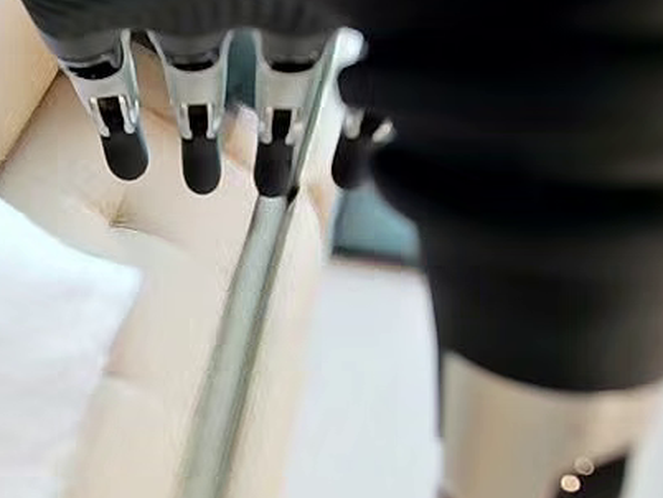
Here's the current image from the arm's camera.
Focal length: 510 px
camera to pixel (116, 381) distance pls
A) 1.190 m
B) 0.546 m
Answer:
B
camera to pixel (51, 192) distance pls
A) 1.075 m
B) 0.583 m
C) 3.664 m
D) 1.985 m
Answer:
B
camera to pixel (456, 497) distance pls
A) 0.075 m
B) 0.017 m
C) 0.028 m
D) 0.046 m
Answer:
A
